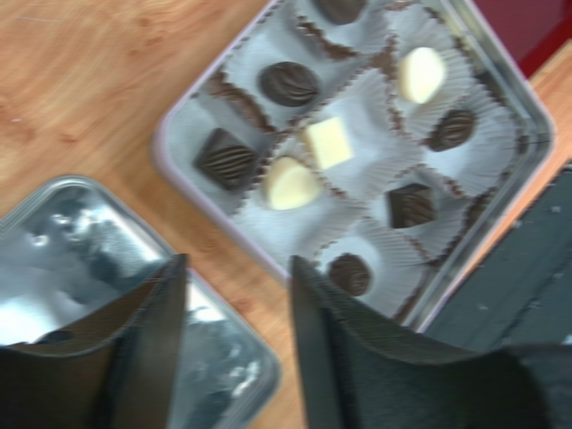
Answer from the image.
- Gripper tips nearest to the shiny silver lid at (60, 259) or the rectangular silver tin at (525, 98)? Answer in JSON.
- {"value": "shiny silver lid"}
